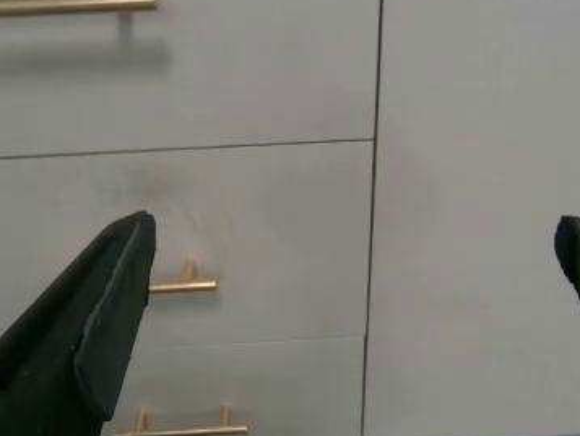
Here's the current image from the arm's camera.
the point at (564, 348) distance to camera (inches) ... 22
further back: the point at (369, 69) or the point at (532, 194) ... point at (532, 194)
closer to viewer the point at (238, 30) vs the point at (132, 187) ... point at (238, 30)
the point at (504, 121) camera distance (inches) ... 16
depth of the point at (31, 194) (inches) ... 17
